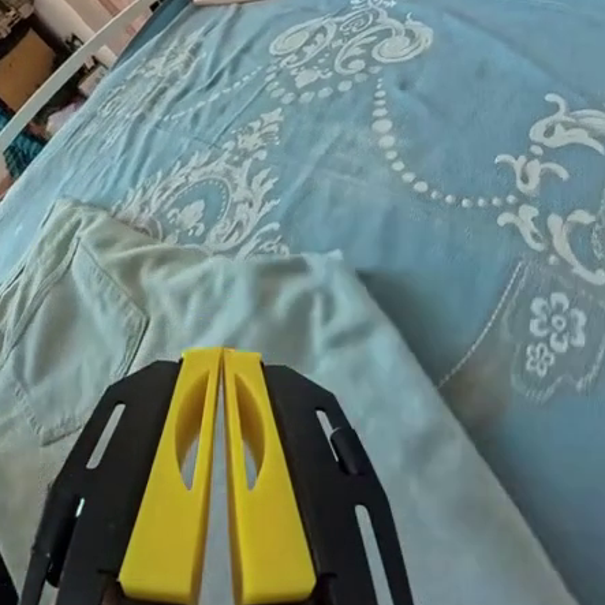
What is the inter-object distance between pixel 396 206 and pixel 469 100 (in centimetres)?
15.1

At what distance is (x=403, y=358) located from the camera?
0.226 meters

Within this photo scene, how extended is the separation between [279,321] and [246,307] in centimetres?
2.7

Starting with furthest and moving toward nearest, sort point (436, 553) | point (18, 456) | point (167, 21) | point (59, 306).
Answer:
point (167, 21) → point (59, 306) → point (18, 456) → point (436, 553)

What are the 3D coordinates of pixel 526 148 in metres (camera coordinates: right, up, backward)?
(0.190, 0.131, -0.290)

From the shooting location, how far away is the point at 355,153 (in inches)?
13.81

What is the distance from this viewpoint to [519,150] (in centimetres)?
29.1

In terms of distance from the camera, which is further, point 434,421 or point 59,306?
point 59,306

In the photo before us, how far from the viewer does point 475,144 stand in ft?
1.014

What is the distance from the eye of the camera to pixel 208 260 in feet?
1.032

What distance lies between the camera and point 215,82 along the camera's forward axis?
21.02 inches

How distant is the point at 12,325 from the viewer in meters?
0.375

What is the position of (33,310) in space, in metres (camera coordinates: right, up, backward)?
(-0.306, 0.000, -0.372)

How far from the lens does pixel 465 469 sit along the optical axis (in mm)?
184

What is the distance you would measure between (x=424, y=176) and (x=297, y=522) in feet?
0.990

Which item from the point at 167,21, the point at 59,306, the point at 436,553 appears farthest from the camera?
the point at 167,21

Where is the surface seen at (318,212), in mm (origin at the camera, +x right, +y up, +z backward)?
(15, 77, -330)

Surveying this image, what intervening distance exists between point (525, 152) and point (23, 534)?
53.7cm

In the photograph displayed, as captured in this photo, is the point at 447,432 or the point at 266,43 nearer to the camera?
the point at 447,432

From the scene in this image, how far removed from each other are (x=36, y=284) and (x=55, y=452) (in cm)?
21.9

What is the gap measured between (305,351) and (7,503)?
307mm

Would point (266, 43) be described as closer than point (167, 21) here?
Yes

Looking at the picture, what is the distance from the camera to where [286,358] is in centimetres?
25.2
